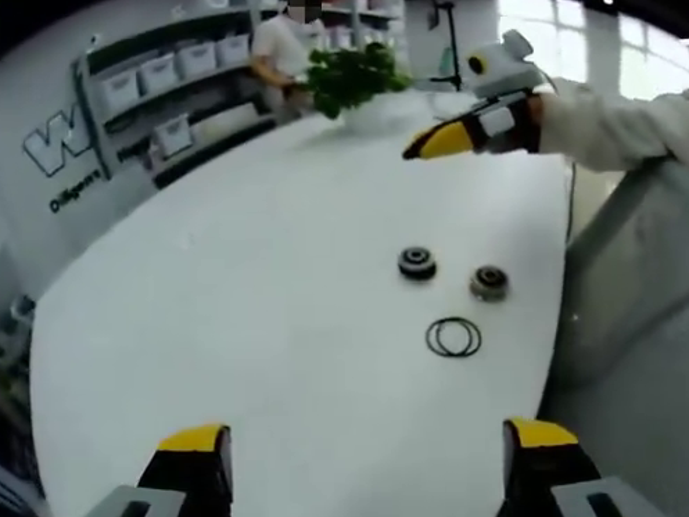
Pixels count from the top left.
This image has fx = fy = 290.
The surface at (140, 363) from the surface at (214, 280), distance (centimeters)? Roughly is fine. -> Roughly 16 centimeters in a straight line.
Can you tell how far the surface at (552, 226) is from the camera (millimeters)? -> It's about 357 millimeters away.
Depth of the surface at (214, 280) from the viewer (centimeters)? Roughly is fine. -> Close to 39 centimeters.
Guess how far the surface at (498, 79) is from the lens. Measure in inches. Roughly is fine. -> The depth is 9 inches.
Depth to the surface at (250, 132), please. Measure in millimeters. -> It's 2578 millimeters away.
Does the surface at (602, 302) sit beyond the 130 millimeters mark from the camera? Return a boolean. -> True
